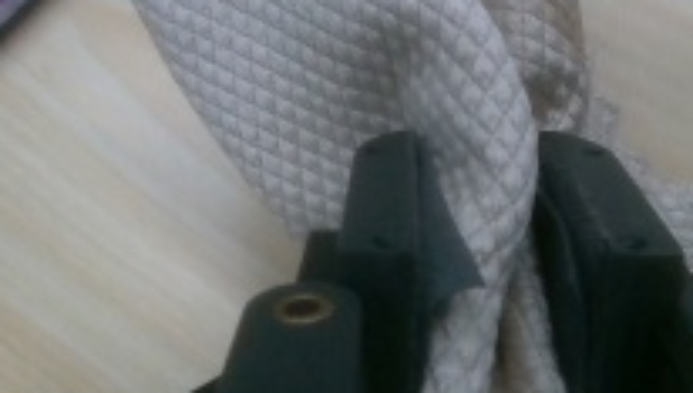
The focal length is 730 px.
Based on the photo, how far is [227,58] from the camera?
0.303 feet

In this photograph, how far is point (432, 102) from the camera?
85 millimetres

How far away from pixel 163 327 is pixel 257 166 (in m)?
0.071

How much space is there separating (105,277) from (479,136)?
103mm

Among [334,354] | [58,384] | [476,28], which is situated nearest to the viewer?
[334,354]

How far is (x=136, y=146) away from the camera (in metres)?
0.170

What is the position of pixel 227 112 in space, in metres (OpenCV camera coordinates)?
(-0.015, -0.011, 0.093)

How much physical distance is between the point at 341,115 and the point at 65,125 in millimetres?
104

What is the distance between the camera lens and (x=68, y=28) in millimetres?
185

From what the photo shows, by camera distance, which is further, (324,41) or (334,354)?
(324,41)

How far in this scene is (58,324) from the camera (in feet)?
0.507

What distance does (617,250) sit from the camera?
67 mm

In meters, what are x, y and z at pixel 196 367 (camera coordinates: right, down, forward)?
(-0.029, 0.033, 0.149)

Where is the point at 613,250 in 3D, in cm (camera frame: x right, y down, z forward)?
(2.5, 0.5, 6.7)

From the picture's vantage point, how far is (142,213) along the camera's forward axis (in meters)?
0.163

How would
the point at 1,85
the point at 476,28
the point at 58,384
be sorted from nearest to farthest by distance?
1. the point at 476,28
2. the point at 58,384
3. the point at 1,85

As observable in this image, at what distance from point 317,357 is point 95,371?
0.104 meters

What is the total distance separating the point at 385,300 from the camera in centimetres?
6.9

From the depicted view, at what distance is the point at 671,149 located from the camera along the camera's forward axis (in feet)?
0.523

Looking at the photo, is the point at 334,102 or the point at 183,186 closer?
the point at 334,102

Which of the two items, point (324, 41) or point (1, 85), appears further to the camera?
point (1, 85)

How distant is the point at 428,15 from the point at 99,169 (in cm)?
10.8
